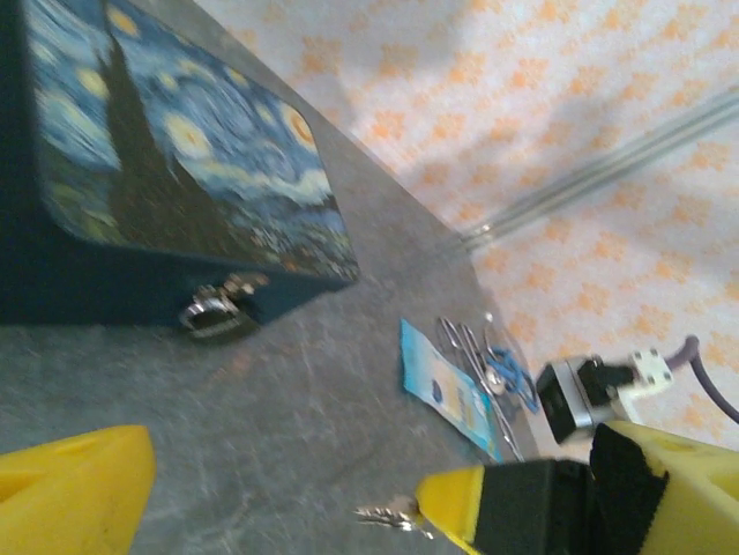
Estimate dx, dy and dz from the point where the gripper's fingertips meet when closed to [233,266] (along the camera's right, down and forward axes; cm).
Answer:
(-5.4, -4.0, 9.2)

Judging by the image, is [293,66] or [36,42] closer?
[36,42]

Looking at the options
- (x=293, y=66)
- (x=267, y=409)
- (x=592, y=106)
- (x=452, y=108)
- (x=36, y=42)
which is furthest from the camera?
(x=592, y=106)

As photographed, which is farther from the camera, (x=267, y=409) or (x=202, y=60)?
(x=267, y=409)

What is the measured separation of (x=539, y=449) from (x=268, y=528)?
60.2 cm

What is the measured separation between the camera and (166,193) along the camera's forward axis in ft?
0.556

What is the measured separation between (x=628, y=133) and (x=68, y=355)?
2.736 feet

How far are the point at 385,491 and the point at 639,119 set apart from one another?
2.328ft

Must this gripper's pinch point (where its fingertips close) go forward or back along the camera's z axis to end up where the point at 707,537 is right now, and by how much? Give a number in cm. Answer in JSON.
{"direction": "back", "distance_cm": 3.1}

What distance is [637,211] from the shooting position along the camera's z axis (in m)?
0.753

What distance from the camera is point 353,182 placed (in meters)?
0.534

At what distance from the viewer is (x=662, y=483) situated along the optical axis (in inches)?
2.79

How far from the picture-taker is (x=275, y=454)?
25.7 centimetres

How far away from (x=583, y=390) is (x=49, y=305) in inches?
10.05

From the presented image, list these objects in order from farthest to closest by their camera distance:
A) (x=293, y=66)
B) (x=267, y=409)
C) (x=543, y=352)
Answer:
(x=543, y=352)
(x=293, y=66)
(x=267, y=409)

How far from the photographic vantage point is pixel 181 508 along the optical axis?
0.655ft

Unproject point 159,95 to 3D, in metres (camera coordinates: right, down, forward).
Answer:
(-0.086, -0.077, 0.190)

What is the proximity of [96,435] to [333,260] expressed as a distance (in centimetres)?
17.4

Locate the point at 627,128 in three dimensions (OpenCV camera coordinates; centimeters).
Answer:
(43.0, -24.4, 73.4)

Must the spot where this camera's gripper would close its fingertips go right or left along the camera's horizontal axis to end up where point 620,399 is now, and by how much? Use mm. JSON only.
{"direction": "right", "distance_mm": 132}

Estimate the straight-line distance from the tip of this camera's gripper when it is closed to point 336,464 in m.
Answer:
0.220

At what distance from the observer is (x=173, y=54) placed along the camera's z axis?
210 mm

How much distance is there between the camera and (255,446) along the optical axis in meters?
0.248

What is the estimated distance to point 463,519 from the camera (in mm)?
210

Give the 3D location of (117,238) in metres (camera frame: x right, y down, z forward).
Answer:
(-0.078, -0.013, 0.143)

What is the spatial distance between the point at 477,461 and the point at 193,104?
0.430m
